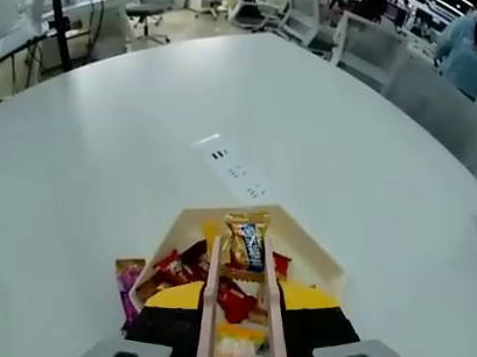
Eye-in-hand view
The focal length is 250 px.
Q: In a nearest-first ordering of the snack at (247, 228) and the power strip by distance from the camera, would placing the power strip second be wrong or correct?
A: Correct.
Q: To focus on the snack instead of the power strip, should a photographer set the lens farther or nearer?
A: Nearer.
